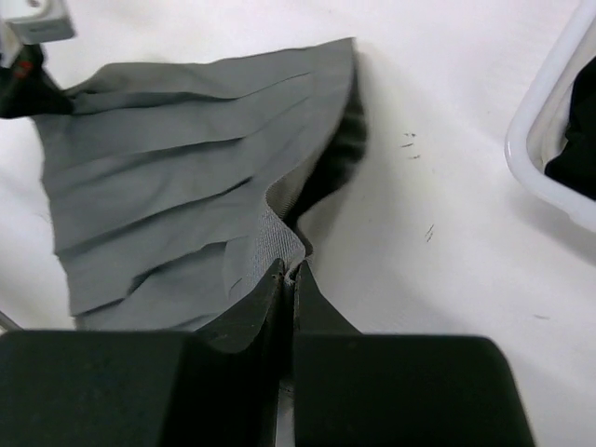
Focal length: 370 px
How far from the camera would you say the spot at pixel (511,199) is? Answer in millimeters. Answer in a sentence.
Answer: The spot at pixel (511,199) lies at roughly 335 millimeters from the camera.
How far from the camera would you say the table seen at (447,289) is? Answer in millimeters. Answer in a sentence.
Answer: The table seen at (447,289) lies at roughly 341 millimeters from the camera.
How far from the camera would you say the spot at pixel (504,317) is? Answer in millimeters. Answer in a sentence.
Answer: The spot at pixel (504,317) lies at roughly 331 millimeters from the camera.
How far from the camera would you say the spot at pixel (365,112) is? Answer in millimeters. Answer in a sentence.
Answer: The spot at pixel (365,112) lies at roughly 366 millimeters from the camera.
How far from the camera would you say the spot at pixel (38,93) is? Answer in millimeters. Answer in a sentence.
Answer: The spot at pixel (38,93) lies at roughly 362 millimeters from the camera.
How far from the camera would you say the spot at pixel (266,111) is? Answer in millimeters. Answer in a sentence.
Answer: The spot at pixel (266,111) lies at roughly 363 millimeters from the camera.
